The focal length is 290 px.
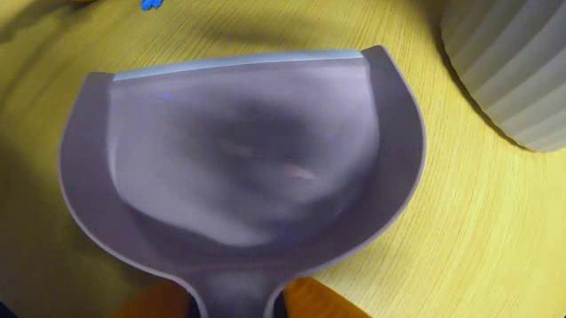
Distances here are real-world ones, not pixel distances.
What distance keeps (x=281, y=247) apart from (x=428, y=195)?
0.344ft

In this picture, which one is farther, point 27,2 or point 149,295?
point 27,2

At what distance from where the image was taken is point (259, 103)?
0.164 metres

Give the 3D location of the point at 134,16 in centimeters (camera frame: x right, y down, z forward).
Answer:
(-13.5, -15.3, 20.9)

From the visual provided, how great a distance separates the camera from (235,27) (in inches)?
8.11

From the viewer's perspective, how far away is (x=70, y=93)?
0.599 feet

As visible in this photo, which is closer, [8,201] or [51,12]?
[8,201]

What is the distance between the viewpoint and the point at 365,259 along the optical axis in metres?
0.158

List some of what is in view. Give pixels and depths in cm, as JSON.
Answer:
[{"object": "matching lilac plastic dustpan", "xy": [243, 162], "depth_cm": 15.7}]

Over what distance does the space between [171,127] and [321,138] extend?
8.8 cm

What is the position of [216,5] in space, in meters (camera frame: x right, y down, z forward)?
(-0.054, -0.154, 0.213)

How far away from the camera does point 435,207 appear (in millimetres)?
169

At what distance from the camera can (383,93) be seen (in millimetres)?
159

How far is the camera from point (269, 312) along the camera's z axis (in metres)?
0.095

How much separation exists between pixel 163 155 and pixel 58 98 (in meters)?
0.135

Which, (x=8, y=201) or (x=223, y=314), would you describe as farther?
(x=8, y=201)

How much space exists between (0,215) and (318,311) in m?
0.260

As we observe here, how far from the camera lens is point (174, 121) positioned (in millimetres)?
159
